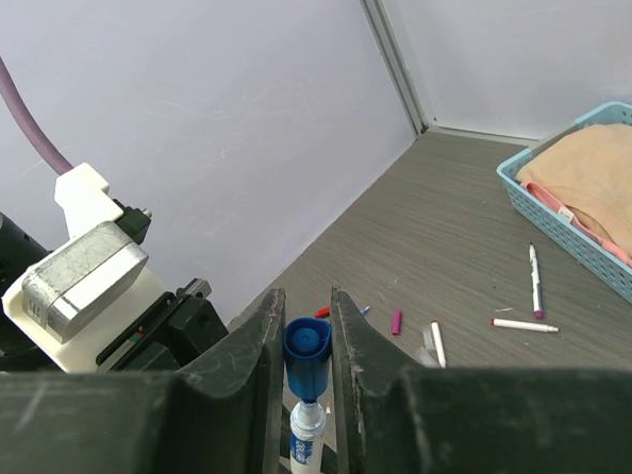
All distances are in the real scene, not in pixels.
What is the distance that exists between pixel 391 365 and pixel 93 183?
0.158 metres

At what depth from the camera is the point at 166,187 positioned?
761 millimetres

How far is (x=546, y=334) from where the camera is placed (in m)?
0.536

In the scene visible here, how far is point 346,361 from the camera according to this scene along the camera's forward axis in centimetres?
8.5

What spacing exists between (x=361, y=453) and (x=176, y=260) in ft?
2.648

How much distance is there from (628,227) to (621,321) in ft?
0.374

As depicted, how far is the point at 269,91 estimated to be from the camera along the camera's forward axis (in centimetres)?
81.2

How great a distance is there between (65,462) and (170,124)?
770mm

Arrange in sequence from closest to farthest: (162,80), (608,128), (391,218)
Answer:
(608,128), (162,80), (391,218)

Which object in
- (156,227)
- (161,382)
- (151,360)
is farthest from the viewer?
(156,227)

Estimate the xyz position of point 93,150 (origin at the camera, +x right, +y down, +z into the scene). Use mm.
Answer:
(-364, -141, 676)

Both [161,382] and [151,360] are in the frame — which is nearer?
[161,382]

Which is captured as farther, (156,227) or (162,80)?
(156,227)

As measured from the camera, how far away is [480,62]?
78.3 cm

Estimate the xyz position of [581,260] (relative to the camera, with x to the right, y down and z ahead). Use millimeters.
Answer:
(363, 33, 570)

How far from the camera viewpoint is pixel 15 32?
1.897 ft

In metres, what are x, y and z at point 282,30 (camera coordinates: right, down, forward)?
(-0.063, -0.387, 0.785)

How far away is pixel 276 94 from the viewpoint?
2.688 ft

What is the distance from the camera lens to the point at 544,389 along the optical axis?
0.108ft

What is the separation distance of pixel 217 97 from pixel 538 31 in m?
0.542

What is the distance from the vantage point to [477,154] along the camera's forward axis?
84.7 centimetres

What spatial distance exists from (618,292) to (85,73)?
2.662 feet

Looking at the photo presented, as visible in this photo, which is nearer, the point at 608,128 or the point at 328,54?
the point at 608,128
